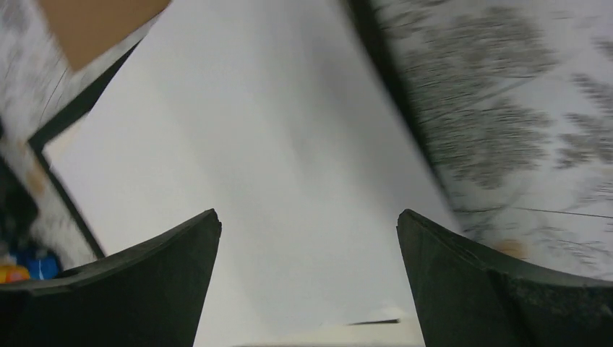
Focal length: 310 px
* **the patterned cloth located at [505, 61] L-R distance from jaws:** Right 11 centimeters.
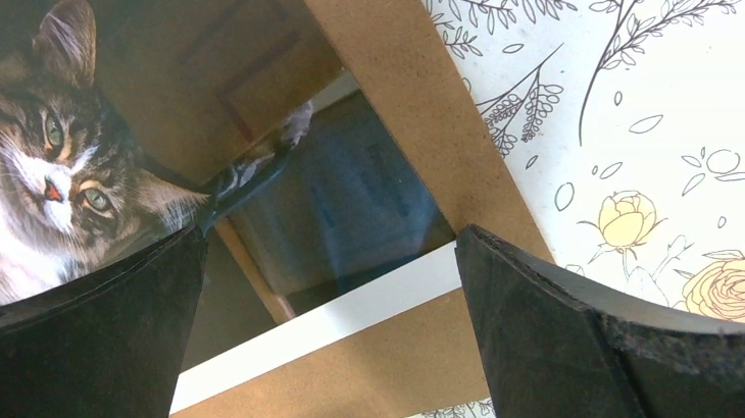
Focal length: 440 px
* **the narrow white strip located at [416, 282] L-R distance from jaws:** Right 3 centimeters.
